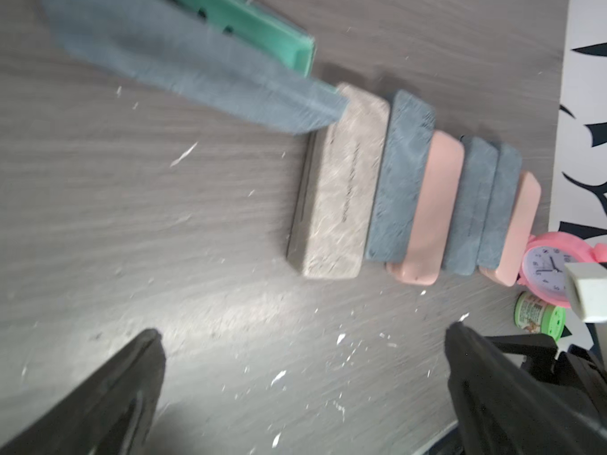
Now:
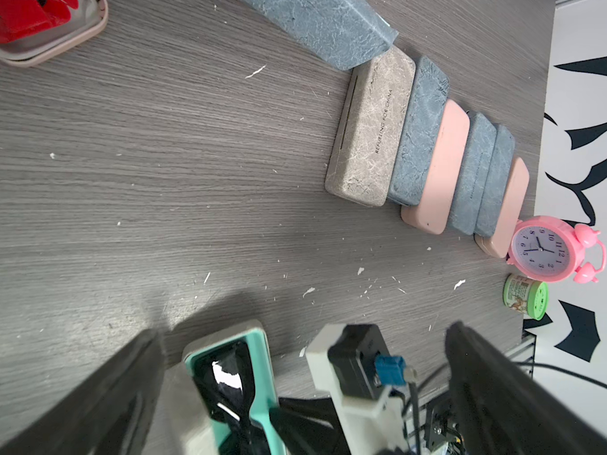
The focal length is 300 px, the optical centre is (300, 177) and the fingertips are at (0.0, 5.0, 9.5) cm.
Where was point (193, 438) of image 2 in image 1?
out of view
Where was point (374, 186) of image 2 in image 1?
[344, 259]
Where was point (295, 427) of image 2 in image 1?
out of view
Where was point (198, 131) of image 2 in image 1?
[114, 242]
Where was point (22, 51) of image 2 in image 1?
out of view
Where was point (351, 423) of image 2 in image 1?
out of view
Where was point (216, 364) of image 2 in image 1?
out of view
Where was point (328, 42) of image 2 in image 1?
[265, 115]
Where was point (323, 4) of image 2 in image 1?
[240, 87]
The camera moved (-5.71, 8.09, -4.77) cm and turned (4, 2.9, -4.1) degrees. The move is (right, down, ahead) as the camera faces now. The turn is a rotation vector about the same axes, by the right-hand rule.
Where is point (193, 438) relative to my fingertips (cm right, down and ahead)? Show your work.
In image 1: out of view, so can't triangulate
Depth ≈ 20.9 cm
Right of the camera ≈ -7.5 cm
Down from the camera ≈ 17.1 cm
Offset = (right, down, depth) - fingertips = (-7.5, 17.1, 20.9) - (0.0, 5.0, 9.5) = (-7.5, 12.1, 11.4) cm
Would the fingertips close on that exact spot? no
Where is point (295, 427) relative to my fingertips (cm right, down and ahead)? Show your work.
In image 1: out of view, so can't triangulate
Depth ≈ 23.1 cm
Right of the camera ≈ -0.4 cm
Down from the camera ≈ 18.1 cm
Offset = (right, down, depth) - fingertips = (-0.4, 18.1, 23.1) - (0.0, 5.0, 9.5) = (-0.4, 13.1, 13.6) cm
Would the fingertips close on that exact spot? no
